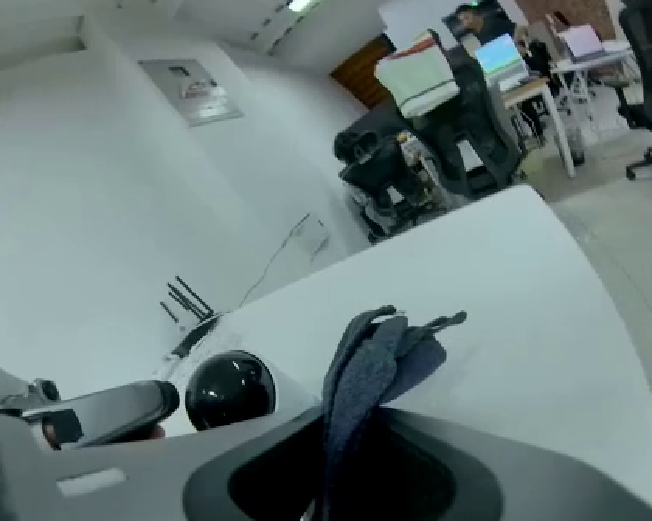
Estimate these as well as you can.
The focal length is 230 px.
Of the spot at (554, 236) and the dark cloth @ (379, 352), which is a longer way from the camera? the spot at (554, 236)
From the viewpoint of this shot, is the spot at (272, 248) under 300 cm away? yes
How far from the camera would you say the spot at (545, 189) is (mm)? 1276 mm
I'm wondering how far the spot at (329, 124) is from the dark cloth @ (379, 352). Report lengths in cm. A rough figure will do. 322 cm
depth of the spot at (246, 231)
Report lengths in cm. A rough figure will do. 117 cm
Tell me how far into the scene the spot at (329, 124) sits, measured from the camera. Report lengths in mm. 2803 mm
